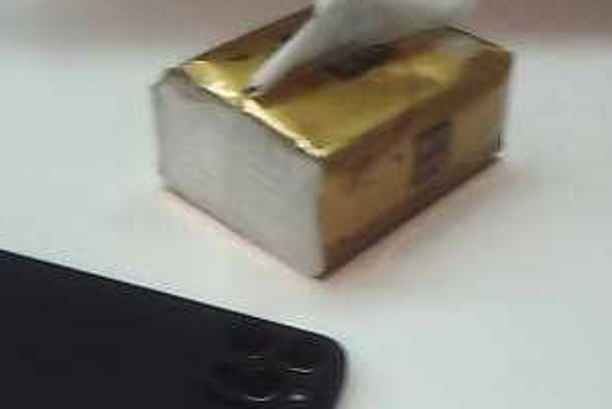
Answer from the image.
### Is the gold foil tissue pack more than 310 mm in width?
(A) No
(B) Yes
(A)

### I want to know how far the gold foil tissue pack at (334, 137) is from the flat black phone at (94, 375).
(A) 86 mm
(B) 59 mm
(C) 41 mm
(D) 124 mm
(D)

